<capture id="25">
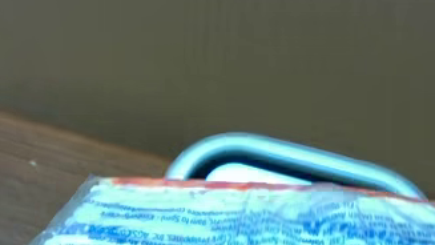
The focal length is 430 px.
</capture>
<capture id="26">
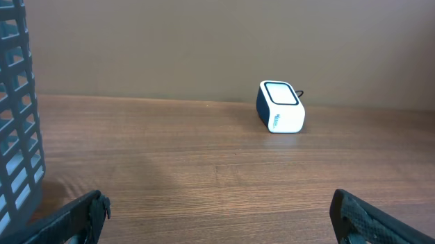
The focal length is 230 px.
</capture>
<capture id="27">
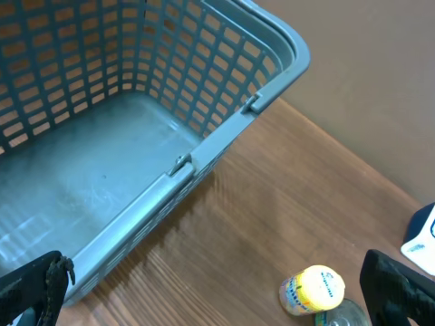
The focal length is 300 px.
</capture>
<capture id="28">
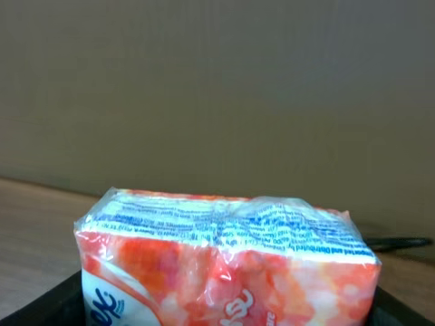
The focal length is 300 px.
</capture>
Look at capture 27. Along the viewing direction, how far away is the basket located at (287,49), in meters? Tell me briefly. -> I'd estimate 0.361 m.
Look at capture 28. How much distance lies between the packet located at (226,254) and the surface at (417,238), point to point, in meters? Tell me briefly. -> Approximately 0.257 m.
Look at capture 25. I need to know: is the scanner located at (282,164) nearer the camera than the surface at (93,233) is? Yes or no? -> no
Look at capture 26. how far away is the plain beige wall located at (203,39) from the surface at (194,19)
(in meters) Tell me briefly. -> About 0.053 m, straight-line.
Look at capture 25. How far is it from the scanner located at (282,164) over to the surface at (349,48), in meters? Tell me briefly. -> Somewhere around 0.083 m.
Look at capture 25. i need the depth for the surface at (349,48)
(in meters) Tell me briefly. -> Maybe 0.200 m.
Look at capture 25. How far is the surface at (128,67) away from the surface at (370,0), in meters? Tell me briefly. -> 0.143 m
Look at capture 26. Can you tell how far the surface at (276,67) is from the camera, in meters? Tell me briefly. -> Roughly 0.641 m.
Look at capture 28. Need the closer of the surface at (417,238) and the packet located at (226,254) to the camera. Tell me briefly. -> the packet located at (226,254)
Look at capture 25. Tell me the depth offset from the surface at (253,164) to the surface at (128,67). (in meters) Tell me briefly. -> The surface at (128,67) is farther by 0.114 m.
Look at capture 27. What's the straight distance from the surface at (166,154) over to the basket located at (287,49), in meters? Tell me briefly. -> It comes to 0.270 m.
